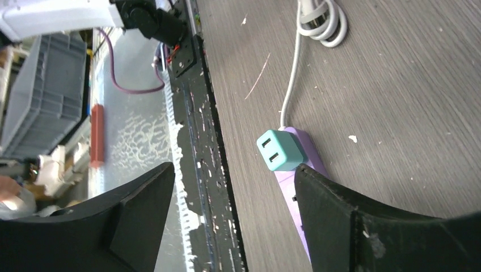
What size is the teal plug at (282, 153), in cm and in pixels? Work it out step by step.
Actual span ~ 4.9 cm
Edge pixels: (269, 129), (291, 170)
Span in pixels = sqrt((291 - 269)**2 + (170 - 129)**2) = 47 px
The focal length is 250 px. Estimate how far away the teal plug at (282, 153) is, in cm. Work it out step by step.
Depth = focal length * actual span / span in pixels = 250 * 4.9 / 47 = 26.1 cm
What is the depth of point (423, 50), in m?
0.242
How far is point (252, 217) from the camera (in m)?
0.347
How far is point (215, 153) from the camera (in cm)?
42.0
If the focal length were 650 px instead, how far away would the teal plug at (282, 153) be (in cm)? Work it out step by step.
Depth = focal length * actual span / span in pixels = 650 * 4.9 / 47 = 67.8 cm
